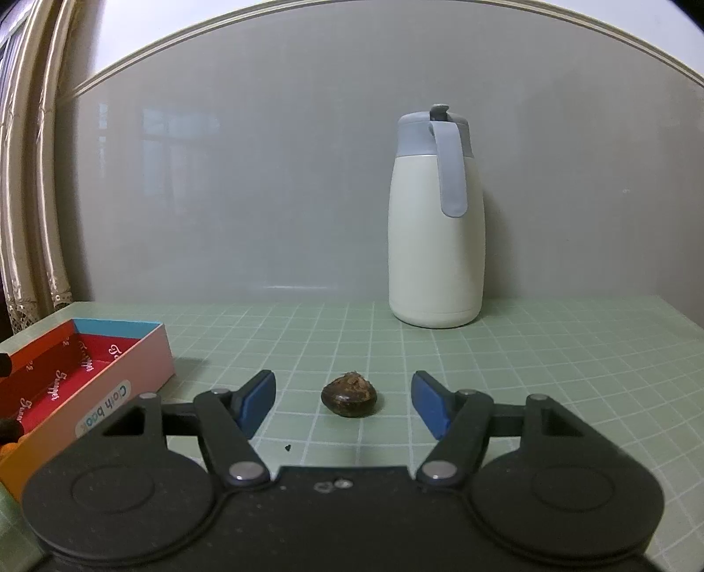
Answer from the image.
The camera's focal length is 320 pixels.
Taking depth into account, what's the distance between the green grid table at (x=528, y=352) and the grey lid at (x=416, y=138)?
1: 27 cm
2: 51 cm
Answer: 1
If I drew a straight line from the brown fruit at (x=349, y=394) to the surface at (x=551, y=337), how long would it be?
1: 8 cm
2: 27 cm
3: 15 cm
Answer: 2
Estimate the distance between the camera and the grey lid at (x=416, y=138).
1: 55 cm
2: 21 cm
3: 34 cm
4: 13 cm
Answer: 3
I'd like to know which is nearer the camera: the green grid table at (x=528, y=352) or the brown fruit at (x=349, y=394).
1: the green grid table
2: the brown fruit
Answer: 2
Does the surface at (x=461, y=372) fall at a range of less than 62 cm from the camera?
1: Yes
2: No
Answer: 1
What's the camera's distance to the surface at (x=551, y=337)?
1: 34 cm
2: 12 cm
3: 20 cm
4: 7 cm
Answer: 1
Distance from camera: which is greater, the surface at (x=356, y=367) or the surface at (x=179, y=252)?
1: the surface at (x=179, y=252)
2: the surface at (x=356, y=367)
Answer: 1
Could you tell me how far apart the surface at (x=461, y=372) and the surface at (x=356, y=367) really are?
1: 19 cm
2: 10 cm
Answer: 2
